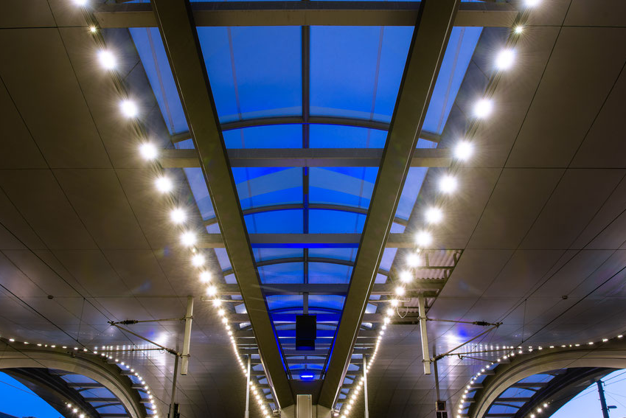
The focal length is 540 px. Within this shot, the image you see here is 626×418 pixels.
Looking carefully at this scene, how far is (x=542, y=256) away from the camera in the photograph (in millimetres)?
18200

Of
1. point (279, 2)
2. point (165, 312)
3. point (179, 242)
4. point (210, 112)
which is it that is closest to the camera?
point (279, 2)

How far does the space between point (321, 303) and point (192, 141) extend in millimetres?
15421

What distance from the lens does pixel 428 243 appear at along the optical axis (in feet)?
56.9

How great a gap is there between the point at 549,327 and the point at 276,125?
1993cm

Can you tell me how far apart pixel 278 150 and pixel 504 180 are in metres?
5.80

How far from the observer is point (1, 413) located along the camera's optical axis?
57280mm

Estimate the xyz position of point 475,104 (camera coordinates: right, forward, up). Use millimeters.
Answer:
(3410, 11351, 2192)

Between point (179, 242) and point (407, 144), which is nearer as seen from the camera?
point (407, 144)

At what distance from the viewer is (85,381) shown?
41301 millimetres

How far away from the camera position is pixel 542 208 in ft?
49.0

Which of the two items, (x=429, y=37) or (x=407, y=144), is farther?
(x=407, y=144)

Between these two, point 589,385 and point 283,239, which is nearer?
point 283,239

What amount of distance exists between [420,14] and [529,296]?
16.2m

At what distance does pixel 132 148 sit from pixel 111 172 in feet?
4.06

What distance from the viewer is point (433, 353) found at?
32071 millimetres

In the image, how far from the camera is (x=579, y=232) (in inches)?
646

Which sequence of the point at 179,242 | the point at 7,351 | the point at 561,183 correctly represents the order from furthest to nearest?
1. the point at 7,351
2. the point at 179,242
3. the point at 561,183

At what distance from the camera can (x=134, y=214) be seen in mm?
15310

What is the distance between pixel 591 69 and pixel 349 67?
4837 mm

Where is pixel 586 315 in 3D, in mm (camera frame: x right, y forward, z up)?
(12613, 24955, -4935)

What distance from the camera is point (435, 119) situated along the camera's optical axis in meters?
13.2

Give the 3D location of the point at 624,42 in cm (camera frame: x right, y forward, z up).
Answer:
(550, 962, 294)
